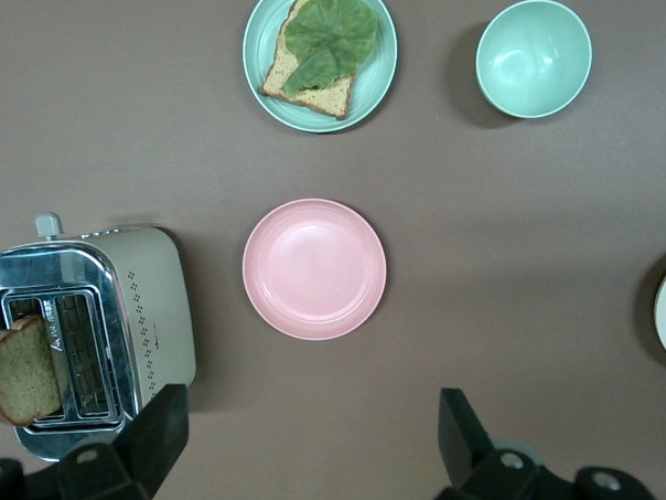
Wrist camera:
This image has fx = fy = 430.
How far away from the viewer does pixel (373, 192) sit? Reply in plain English.
That's 58.6 cm.

please estimate depth for the pink plate
Reply in plain English.
About 60.7 cm from the camera.

